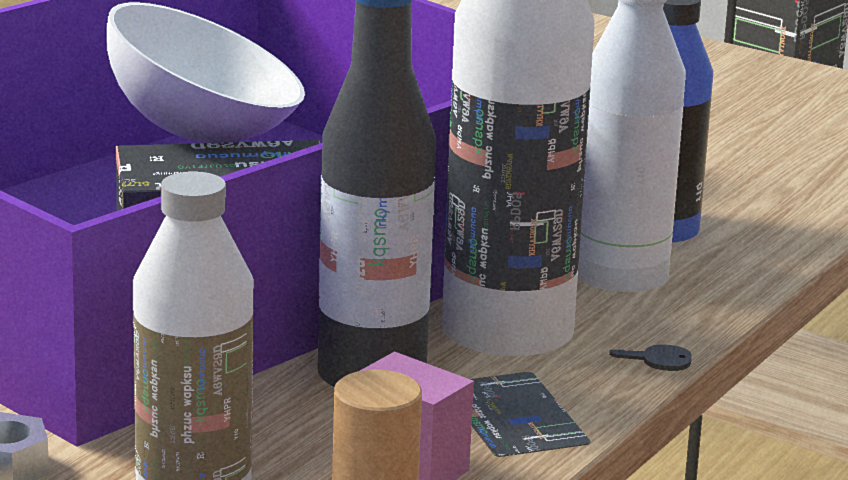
How far away from the viewer does the key near (659, 357) sit in cm? Number only.
137
Which one is less deep in the scene, the bottle near (193, 341) or the bowl near (202, 65)?
bottle
Taking depth into account, what's the distance between the card near (521, 416) and the key near (659, 357) in cm? Number only.
11
Tell me the distance from the viewpoint to the spot at pixel (497, 265). [cm] Number only.
136
